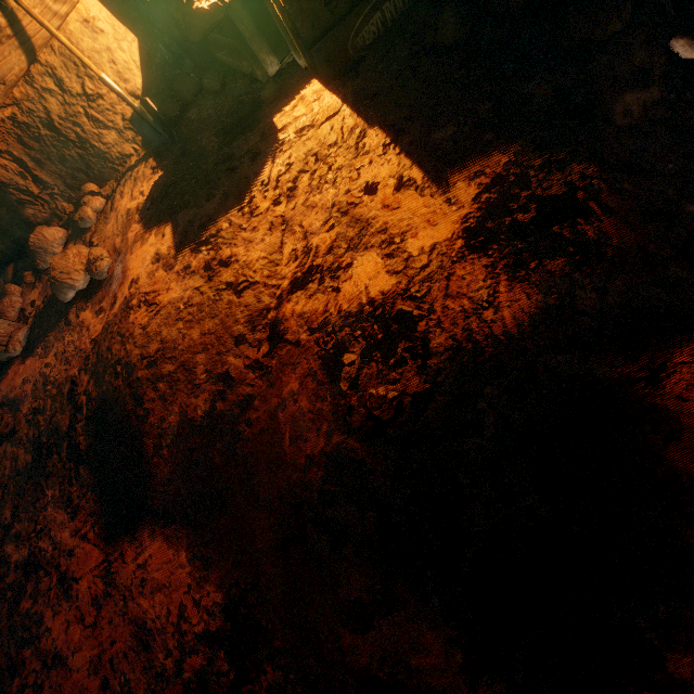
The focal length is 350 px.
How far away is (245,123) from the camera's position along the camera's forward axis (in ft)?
7.60

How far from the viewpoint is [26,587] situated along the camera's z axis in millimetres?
2117

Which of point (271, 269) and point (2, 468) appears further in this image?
point (2, 468)

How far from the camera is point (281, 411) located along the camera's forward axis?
4.87 feet

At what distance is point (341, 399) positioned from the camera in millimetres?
1348

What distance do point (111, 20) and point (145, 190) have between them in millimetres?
1126

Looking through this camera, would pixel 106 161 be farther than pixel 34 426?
Yes

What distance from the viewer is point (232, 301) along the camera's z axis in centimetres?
184

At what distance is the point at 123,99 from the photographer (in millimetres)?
2494

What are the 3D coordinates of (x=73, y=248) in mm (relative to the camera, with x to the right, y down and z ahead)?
(-2199, -788, 2787)

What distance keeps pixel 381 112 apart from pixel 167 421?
72.9 inches

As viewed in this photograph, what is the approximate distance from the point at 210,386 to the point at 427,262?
1.16 meters

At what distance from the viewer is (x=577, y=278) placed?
1.17 m

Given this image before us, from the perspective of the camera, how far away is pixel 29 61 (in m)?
2.32

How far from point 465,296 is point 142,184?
2711 millimetres

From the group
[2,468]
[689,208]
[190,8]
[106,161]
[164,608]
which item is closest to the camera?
[689,208]

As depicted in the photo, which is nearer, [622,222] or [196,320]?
[622,222]

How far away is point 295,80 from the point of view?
227 centimetres

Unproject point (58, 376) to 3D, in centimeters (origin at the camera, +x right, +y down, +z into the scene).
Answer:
(-225, 23, 270)

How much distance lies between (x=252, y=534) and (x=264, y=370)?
695 mm

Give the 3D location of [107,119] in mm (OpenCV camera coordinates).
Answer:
(-1879, -1785, 2727)

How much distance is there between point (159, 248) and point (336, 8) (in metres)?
1.63

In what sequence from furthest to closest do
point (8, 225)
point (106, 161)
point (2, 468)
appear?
point (8, 225) > point (106, 161) > point (2, 468)
